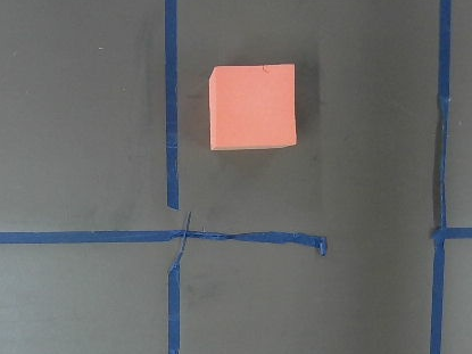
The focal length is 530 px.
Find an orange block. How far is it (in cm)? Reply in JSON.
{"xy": [250, 96], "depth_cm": 39.7}
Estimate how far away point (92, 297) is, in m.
0.464
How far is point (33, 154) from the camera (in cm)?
45.0
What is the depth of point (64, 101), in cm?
44.7
